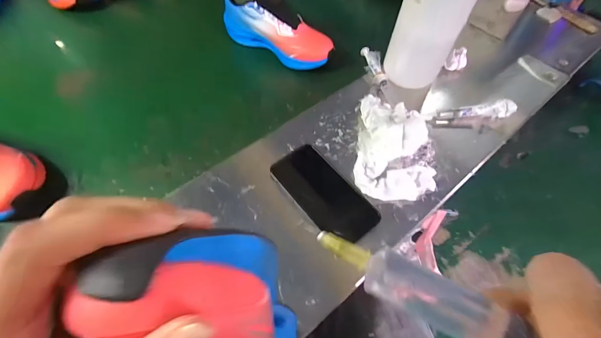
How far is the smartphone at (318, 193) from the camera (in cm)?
38.0
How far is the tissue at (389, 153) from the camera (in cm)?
41.1
